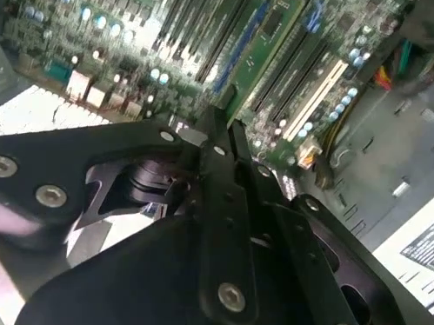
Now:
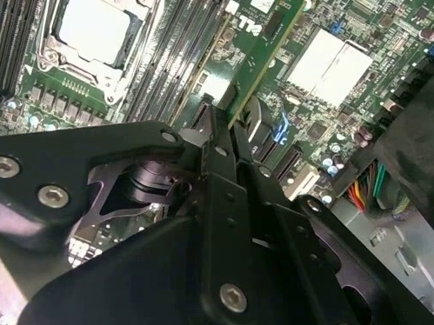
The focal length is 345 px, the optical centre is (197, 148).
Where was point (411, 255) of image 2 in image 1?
out of view
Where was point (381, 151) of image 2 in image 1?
[407, 28]
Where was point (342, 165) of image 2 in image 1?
[368, 54]
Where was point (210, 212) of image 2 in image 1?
on the gripper
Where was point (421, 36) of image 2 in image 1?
out of view
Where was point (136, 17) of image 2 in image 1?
out of view
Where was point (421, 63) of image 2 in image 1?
out of view
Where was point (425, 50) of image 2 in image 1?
out of view
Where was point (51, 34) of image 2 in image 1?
out of view
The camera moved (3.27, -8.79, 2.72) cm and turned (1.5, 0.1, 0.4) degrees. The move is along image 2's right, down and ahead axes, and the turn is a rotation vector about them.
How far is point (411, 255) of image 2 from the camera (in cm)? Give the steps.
Same point in image 1: out of view, so can't triangulate
Depth by eye ≈ 20.7 cm
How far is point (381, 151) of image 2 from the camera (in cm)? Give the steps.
Same point in image 1: (407, 28)
Lens distortion: small
With the camera's turn undone = (407, 28) rotated by (-1.5, -0.1, -0.4) degrees = (404, 37)
Shift in y = 37 − 151 = -114 px
Pixels from centre = 37 − 148 = -111 px
Depth = (focal length × move down − pixels from centre × move ahead) / shift = (345 × (-8.79) − (-111) × 2.72) / (-114) = (-3032.55 − (-301.92)) / (-114) = -2730.63 / (-114) = 24.0 cm
